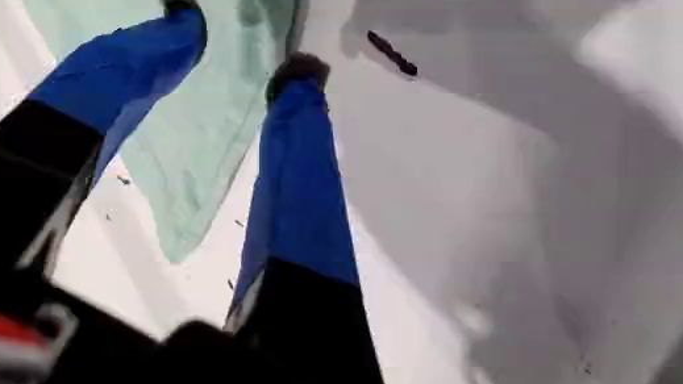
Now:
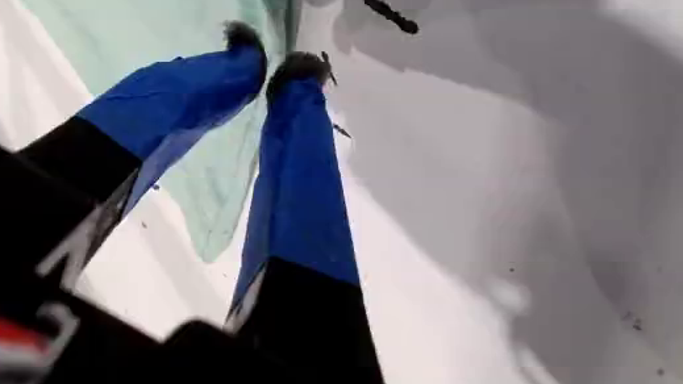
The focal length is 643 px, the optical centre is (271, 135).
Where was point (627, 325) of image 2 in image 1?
[578, 367]
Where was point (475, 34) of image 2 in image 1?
[472, 85]
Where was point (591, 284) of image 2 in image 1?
[552, 322]
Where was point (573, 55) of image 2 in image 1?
[560, 117]
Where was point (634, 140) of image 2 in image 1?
[608, 199]
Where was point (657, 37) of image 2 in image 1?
[639, 112]
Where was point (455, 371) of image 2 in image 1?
out of view
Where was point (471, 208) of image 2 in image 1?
[448, 241]
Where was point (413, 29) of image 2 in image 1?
[413, 71]
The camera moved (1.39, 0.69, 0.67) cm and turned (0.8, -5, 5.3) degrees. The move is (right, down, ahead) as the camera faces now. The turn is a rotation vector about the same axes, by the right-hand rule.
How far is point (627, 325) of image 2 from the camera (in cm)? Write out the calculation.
In image 1: (578, 367)
Lens distortion: small
With the camera's turn undone = (578, 367) rotated by (-0.8, 5, -5.3) degrees = (674, 355)
Shift in x = 674 - 627 = 47 px
Pixels from centre = 674 - 271 = 403 px
Depth = (focal length * move right - pixels from centre * move ahead) / shift = (643 * 1.39 - 403 * 0.67) / 47 = (893.77 - 270.01) / 47 = 623.76 / 47 = 13.3 cm
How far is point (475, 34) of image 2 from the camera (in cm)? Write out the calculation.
In image 1: (472, 85)
Lens distortion: small
With the camera's turn undone = (472, 85) rotated by (-0.8, 5, -5.3) degrees = (530, 71)
Shift in x = 530 - 475 = 55 px
Pixels from centre = 530 - 271 = 259 px
Depth = (focal length * move right - pixels from centre * move ahead) / shift = (643 * 1.39 - 259 * 0.67) / 55 = (893.77 - 173.53) / 55 = 720.24 / 55 = 13.1 cm
